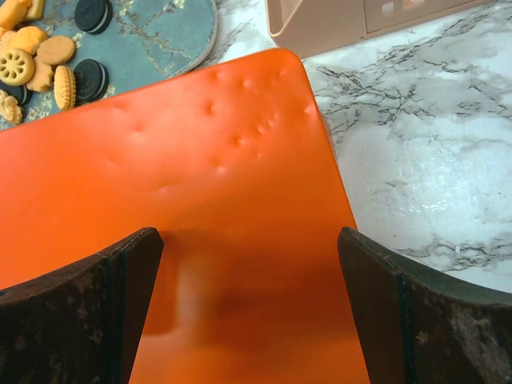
If the goal is to get the orange biscuit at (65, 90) nearer the photo's vertical midline, should I tap its right or left side?
left
If the photo were a map with north at the top, would the black round cookie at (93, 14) be north of the orange biscuit?
yes
Does hugging the left side of the frame give less or more clearance from the black round cookie than hugging the right side?
less
